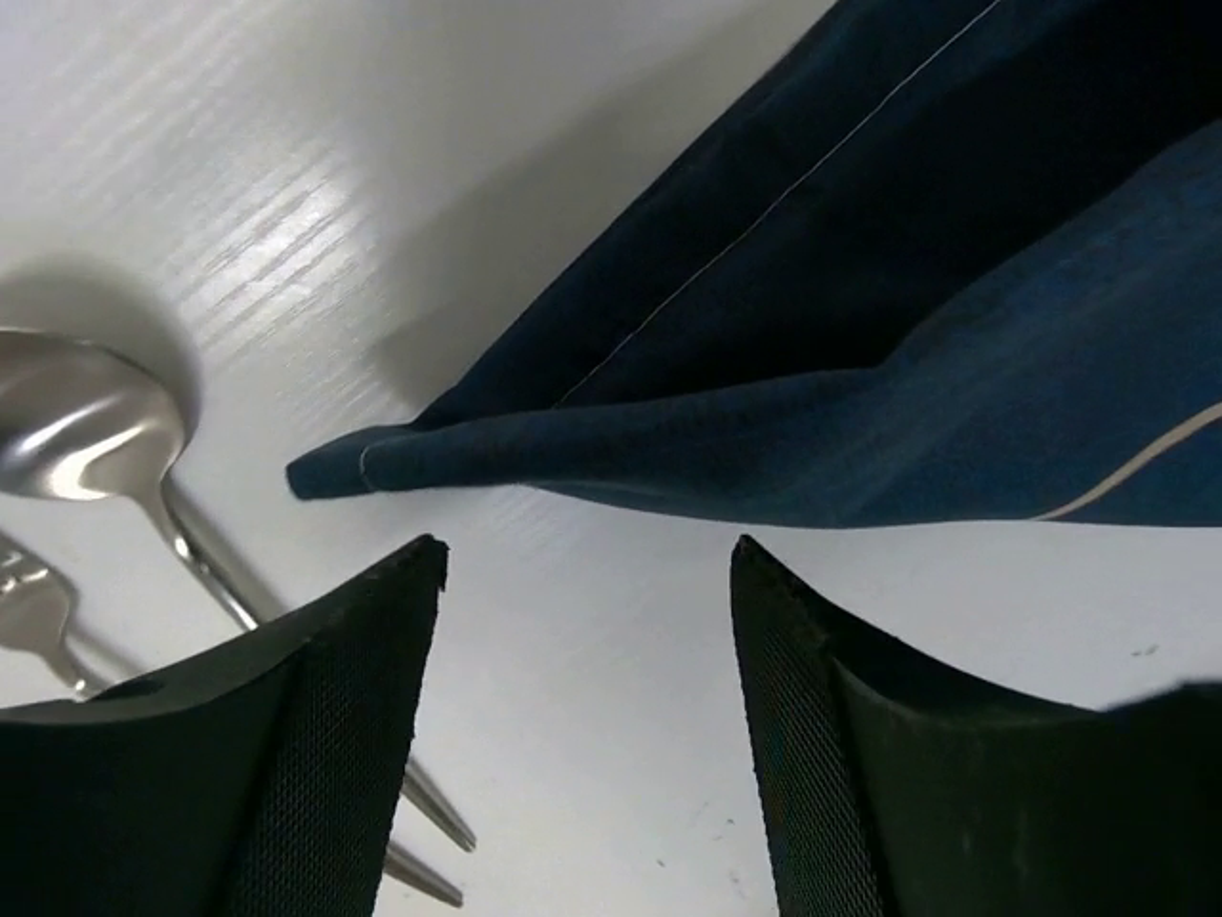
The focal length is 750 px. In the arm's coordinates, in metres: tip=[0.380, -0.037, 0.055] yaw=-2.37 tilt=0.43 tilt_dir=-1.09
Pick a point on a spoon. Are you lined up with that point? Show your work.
Spoon: pixel (90, 428)
Going straight down, the gripper lands at: (569, 480)
Error right in the image ≈ -0.096 m
Error up in the image ≈ 0.021 m
Image right, in the arm's axes = (cos(yaw), sin(yaw)) = (cos(-2.37), sin(-2.37)) = (-0.717, -0.697)
Image up, in the arm's axes = (-sin(yaw), cos(yaw)) = (0.697, -0.717)
Move = error right * image right + error up * image up = -0.096 * (-0.717, -0.697) + 0.021 * (0.697, -0.717) = (0.083, 0.052) m
Target = tip + move = (0.380, -0.037) + (0.083, 0.052) = (0.463, 0.015) m
Distance to move = sqrt(0.083^2 + 0.052^2) = 0.098 m
Lined up (within 0.02 m)? 0.098 >= 0.02, so no
